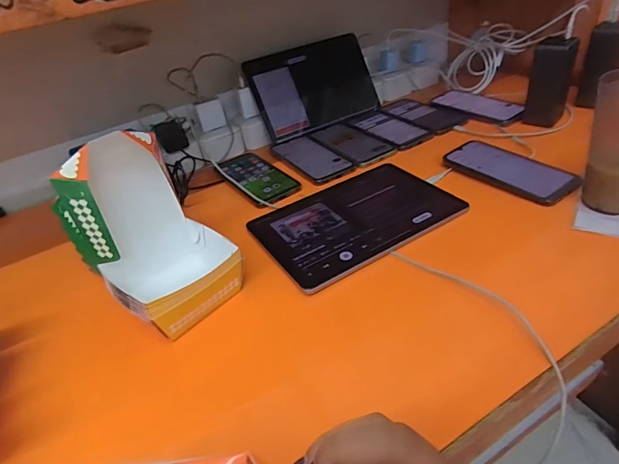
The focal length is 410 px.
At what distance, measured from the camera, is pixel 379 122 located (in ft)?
2.517

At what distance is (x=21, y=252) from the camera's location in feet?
2.114

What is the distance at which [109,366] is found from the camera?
40.6cm

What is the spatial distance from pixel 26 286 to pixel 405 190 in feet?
1.647

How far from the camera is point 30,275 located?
522 mm

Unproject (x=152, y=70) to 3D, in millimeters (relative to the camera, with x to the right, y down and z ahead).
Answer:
(-278, -286, 723)

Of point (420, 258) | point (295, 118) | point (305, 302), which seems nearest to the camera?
point (305, 302)

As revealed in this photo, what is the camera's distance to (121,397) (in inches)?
14.85

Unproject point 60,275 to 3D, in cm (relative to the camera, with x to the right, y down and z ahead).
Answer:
(-31.7, 5.5, 51.8)

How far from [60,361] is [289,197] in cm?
33.8

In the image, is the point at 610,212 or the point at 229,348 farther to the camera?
the point at 610,212

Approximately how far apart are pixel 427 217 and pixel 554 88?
1.084 ft

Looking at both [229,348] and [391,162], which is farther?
[391,162]

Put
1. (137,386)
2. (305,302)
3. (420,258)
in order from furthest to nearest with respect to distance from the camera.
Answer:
(420,258) → (305,302) → (137,386)

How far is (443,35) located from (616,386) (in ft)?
3.165

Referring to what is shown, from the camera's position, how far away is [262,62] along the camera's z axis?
2.425ft

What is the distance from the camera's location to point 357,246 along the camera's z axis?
0.483 meters

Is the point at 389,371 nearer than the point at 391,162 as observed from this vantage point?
Yes

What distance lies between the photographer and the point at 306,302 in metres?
0.437

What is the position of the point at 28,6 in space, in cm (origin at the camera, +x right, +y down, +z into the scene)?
(-23.2, -18.6, 33.7)

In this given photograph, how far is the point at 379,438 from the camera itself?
0.171m

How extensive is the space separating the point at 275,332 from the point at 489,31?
78.5 cm

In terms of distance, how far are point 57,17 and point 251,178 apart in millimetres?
337
